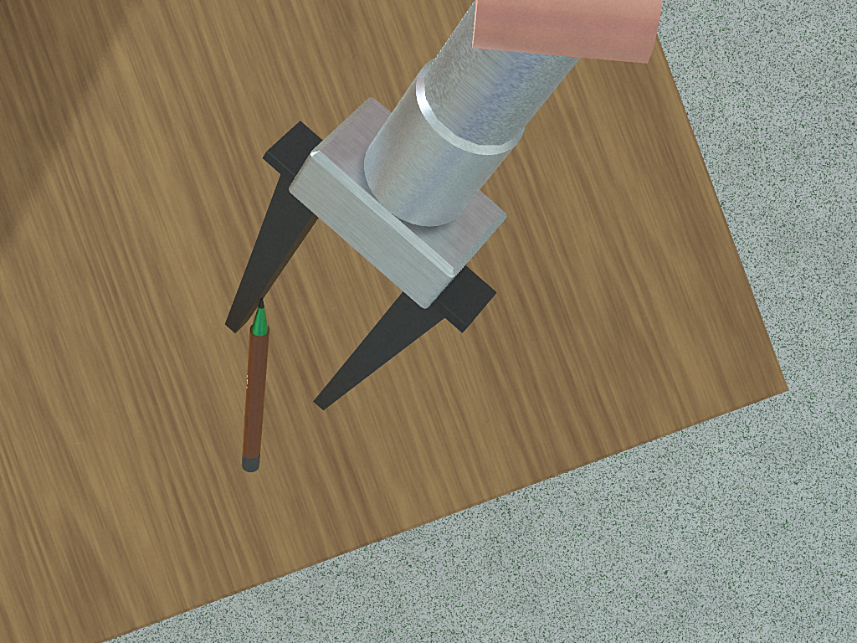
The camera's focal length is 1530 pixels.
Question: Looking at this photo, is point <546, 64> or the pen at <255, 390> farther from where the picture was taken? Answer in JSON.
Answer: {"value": "pen at <255, 390>"}

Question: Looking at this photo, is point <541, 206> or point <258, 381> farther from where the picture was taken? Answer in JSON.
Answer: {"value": "point <541, 206>"}

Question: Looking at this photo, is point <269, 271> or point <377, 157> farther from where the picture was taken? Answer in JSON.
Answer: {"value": "point <269, 271>"}

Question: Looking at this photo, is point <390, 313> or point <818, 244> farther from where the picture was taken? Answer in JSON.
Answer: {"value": "point <818, 244>"}

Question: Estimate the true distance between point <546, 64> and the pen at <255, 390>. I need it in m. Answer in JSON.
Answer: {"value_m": 0.293}

